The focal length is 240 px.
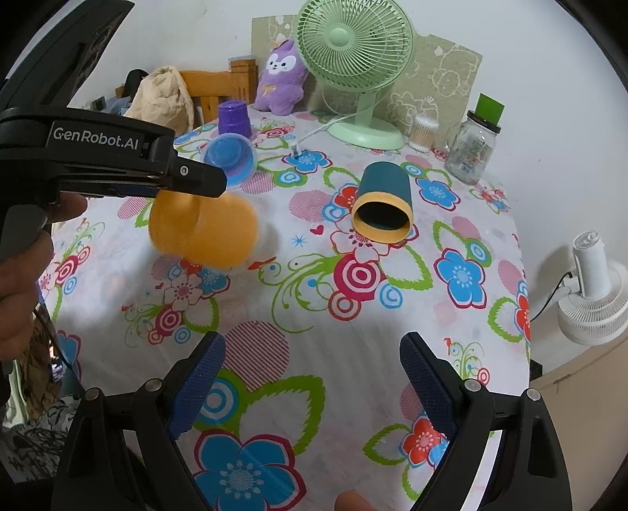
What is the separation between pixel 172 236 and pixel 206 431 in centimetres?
14.6

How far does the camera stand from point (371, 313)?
21.1 centimetres

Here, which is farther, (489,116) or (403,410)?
(489,116)

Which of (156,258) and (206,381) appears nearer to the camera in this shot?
(206,381)

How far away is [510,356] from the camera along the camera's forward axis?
18.6 centimetres

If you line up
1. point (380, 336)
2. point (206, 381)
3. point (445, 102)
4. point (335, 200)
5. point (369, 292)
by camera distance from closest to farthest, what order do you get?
point (206, 381)
point (380, 336)
point (369, 292)
point (335, 200)
point (445, 102)

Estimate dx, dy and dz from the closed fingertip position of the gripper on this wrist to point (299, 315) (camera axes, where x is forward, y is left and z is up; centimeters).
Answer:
(7.7, 1.2, -0.4)

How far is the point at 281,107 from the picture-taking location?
1.621 feet

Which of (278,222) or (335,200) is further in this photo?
(335,200)

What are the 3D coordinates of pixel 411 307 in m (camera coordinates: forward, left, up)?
(0.217, -0.096, -0.037)

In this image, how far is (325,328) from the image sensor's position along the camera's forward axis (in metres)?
0.201

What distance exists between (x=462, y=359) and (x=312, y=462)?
16.1 cm

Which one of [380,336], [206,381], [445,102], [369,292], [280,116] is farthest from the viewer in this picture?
[280,116]

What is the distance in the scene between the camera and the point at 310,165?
1.173 ft

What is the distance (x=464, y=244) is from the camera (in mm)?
281

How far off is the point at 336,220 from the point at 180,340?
213 mm

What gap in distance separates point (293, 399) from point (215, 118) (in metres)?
0.858

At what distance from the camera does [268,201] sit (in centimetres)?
29.4

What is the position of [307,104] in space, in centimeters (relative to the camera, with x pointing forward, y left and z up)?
(55.5, 1.2, 45.1)

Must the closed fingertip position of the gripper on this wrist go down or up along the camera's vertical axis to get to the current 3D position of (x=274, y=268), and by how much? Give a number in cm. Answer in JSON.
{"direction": "up", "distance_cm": 3.7}

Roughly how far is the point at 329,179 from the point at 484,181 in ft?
1.264

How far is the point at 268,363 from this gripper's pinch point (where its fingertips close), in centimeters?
7.2

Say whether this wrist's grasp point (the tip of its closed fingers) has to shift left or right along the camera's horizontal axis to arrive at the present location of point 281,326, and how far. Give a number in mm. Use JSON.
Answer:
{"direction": "left", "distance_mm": 27}

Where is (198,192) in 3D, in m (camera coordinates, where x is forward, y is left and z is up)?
(0.120, 0.064, 0.043)

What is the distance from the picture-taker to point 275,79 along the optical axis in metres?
0.444

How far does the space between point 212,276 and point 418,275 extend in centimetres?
21.2

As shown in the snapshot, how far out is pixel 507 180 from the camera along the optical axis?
0.431 m
